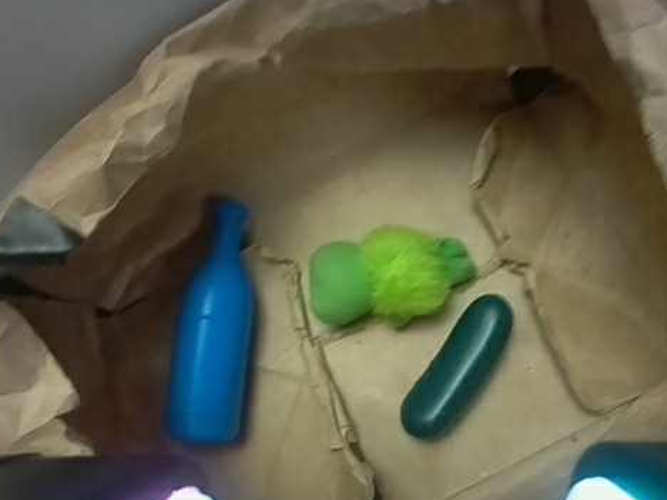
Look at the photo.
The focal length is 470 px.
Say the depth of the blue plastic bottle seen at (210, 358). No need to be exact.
20 cm
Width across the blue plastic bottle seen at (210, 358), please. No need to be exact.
3 cm
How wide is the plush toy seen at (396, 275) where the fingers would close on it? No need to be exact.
4 cm
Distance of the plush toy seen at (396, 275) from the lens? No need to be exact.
20 cm
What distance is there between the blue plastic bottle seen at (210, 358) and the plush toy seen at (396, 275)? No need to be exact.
9 cm
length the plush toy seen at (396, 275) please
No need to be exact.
8 cm
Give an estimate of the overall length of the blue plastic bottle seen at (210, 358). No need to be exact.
11 cm
